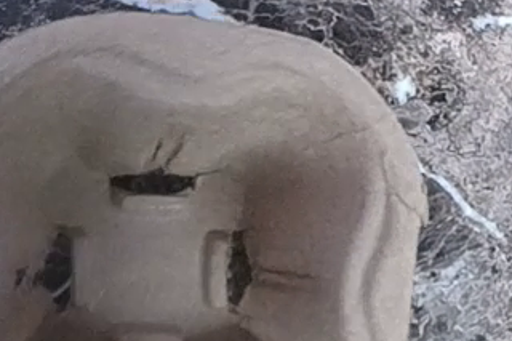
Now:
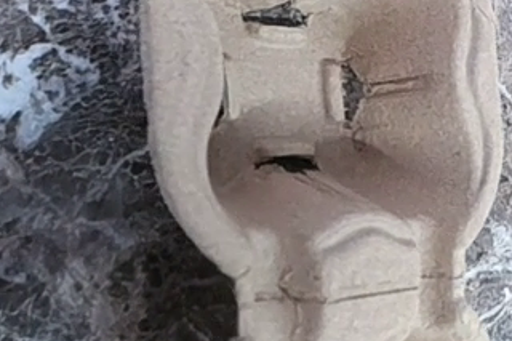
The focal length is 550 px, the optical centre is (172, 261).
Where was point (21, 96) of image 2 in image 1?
out of view
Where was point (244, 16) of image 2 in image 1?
[111, 181]
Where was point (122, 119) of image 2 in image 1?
out of view
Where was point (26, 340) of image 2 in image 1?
out of view
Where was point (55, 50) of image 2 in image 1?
out of view
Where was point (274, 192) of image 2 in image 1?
out of view
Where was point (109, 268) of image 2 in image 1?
out of view
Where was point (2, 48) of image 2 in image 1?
out of view
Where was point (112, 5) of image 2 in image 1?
out of view
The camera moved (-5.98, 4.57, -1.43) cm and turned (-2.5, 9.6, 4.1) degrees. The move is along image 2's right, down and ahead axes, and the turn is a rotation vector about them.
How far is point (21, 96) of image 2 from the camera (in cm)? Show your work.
In image 1: out of view, so can't triangulate
Depth ≈ 13.8 cm
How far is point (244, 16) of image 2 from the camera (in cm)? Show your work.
In image 1: (111, 181)
Lens distortion: too large to triangulate
Depth ≈ 14.9 cm
